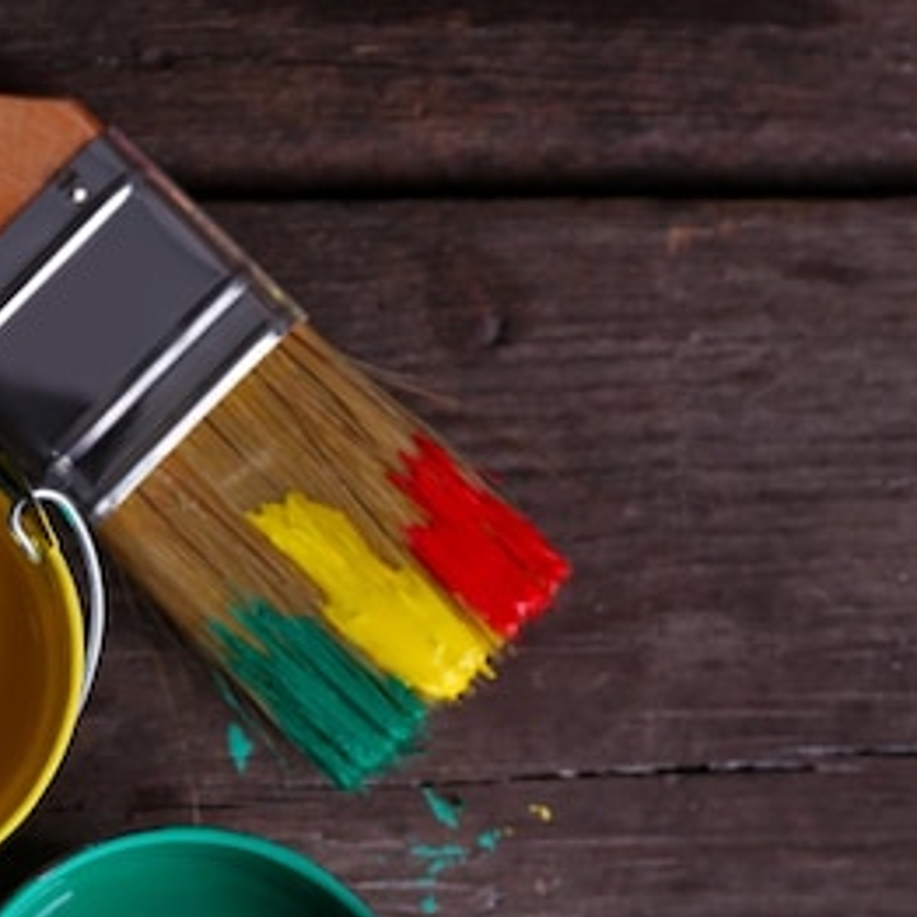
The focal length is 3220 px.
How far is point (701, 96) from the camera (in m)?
0.57
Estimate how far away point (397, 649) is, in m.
0.54
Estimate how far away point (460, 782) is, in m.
0.56
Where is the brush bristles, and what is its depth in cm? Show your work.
Position in the image: (330, 558)
Opposite edges: (190, 432), (470, 687)
Span in the image = sqrt((470 - 190)**2 + (687 - 432)**2) = 379 px
True span ~ 6.4 cm
Depth = focal length * true span / span in the image = 3220 * 6.4 / 379 = 54.4 cm
